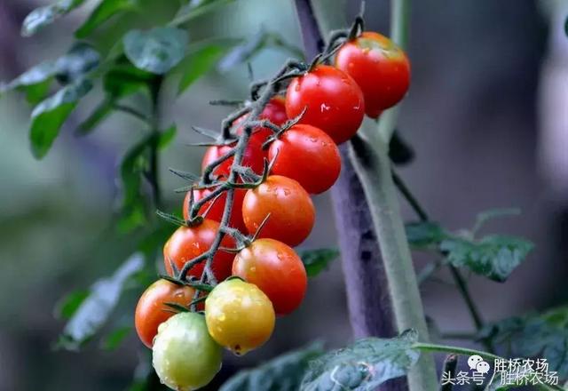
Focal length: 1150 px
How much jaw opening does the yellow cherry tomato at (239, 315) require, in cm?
2.3 cm.
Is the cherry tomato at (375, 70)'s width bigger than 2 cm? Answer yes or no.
Yes.
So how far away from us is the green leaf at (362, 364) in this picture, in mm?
402 mm.
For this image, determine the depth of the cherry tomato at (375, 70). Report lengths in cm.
45.4 cm.
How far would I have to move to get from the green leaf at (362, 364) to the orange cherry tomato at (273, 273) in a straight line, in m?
0.052 m.
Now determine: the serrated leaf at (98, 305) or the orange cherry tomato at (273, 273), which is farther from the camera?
The serrated leaf.
